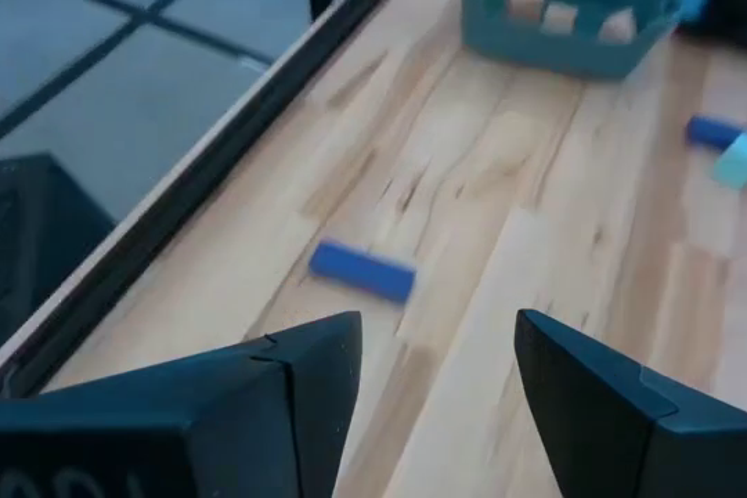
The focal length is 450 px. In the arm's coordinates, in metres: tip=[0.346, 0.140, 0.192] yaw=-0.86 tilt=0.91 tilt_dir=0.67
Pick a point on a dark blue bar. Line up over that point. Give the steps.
Dark blue bar: at (363, 271)
Spot straight below the gripper: (400, 453)
Gap right in the picture ≈ -0.027 m
Gap up in the picture ≈ 0.119 m
Picture right, in the arm's axes = (cos(yaw), sin(yaw)) = (cos(-0.86), sin(-0.86)) = (0.652, -0.758)
Picture up, in the arm's axes = (-sin(yaw), cos(yaw)) = (0.758, 0.652)
Move = gap right × picture right + gap up × picture up = -0.027 × (0.652, -0.758) + 0.119 × (0.758, 0.652) = (0.073, 0.098) m
Goal = tip + move = (0.346, 0.140) + (0.073, 0.098) = (0.419, 0.238) m
Distance to move = √(0.073² + 0.098²) = 0.122 m
Lined up before moving (within 0.02 m)? 0.122 ≥ 0.02, so no
